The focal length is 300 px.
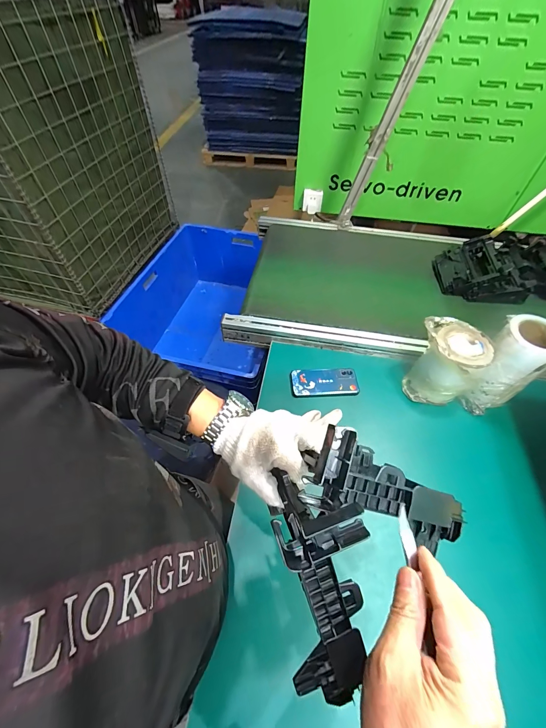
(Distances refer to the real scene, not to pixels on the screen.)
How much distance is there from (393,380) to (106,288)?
5.588 ft

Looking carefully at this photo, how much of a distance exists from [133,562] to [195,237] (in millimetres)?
1477

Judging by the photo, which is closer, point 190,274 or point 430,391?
point 430,391

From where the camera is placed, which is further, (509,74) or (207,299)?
(207,299)

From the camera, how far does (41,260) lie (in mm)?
1483

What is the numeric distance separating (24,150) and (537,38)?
1.916m

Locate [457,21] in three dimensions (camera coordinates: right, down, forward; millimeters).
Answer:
(602, -1119, 974)

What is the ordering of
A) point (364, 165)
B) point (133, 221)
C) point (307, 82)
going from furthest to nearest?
point (133, 221) > point (307, 82) > point (364, 165)

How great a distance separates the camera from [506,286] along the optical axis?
2.815 ft

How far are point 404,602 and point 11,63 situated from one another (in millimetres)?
1833

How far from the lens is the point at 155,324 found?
138.9 cm

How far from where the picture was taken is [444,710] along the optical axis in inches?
6.87

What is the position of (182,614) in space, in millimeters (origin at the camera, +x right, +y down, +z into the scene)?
(-77, 214, 255)

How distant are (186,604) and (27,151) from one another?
1.694 metres

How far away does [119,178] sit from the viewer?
65.78 inches

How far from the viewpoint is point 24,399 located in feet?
0.579

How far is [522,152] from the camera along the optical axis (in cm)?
118.1

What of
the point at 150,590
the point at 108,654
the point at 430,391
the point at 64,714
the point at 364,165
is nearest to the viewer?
the point at 64,714

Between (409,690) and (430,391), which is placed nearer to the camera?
(409,690)

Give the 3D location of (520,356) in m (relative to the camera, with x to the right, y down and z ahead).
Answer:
(0.500, -0.015, 0.601)

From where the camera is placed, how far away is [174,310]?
57.03 inches

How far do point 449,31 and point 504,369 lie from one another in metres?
1.184

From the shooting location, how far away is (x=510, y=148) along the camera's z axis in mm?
1182
